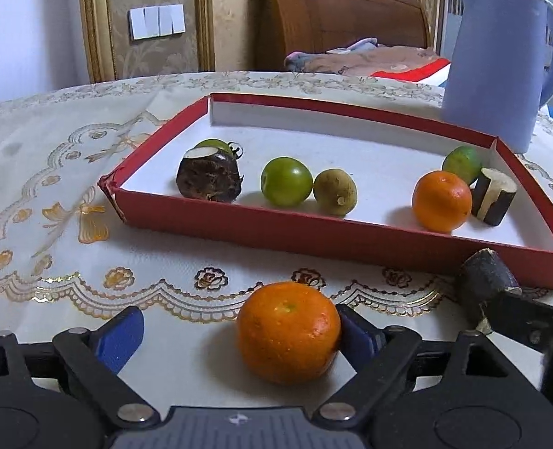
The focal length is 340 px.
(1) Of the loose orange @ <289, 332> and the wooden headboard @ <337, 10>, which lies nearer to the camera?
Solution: The loose orange.
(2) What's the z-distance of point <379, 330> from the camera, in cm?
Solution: About 10.8 centimetres.
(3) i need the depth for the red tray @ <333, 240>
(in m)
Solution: About 0.185 metres.
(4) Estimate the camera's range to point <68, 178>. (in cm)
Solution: About 26.2 centimetres.
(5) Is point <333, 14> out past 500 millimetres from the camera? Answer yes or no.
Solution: Yes.
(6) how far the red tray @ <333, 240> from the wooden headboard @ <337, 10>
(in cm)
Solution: About 146.8 centimetres.
